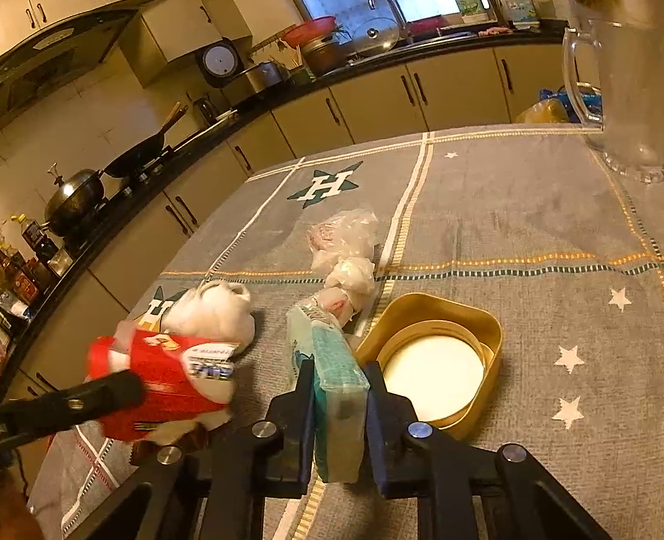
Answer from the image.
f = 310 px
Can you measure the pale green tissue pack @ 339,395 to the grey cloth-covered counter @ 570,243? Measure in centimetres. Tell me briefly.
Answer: approx 18.9cm
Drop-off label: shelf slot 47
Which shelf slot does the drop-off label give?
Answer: Shelf slot 47
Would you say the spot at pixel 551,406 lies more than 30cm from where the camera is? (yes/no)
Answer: No.
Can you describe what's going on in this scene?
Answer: A black gripper is reaching over a cloth-covered table in a kitchen, with a small plastic-wrapped pack between its jaws. Nearby are a crumpled plastic bag, a yellowish container and a clear jug. Behind the table, cabinets and a dark countertop with cookware run along the walls.
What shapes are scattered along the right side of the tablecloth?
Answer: Small white stars
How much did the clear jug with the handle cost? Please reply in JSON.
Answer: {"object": "clear jug", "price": null, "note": "The price can't be told from the photo"}
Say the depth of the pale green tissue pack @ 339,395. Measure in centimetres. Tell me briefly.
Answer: 9.4cm from the camera.
